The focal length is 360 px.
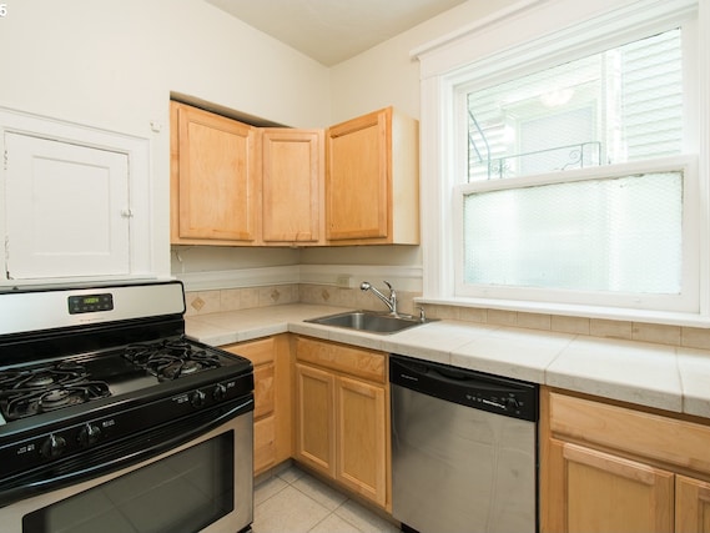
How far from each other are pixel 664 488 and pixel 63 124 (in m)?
2.45

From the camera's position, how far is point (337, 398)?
1.79 metres

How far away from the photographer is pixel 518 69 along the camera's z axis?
193 centimetres

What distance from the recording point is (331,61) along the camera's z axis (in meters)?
2.65

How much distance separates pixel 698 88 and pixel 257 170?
6.81 feet

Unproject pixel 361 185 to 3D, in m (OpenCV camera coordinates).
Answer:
(0.03, -0.47, 2.11)

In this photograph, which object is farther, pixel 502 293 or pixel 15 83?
pixel 502 293

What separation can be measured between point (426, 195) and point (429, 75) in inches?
27.0

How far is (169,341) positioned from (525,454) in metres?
1.51

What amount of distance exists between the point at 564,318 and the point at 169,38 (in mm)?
2371

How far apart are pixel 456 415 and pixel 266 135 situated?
6.04 feet

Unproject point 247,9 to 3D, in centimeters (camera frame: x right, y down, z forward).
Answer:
(-61, -147, 206)

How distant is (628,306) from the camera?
1.61 m

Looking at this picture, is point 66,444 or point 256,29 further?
point 256,29

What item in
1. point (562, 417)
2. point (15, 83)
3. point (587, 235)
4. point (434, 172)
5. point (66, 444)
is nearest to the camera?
point (66, 444)

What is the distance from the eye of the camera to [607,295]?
166 cm

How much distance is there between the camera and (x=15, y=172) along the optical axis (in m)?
1.39

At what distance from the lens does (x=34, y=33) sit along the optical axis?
1415 millimetres

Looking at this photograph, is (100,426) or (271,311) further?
(271,311)

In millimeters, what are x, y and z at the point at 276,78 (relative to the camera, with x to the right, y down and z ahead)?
(-518, -1235, 2372)

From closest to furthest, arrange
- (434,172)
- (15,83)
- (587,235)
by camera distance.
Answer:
(15,83), (587,235), (434,172)

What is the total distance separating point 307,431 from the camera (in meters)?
1.94

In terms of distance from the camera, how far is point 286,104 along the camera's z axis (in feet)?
7.99
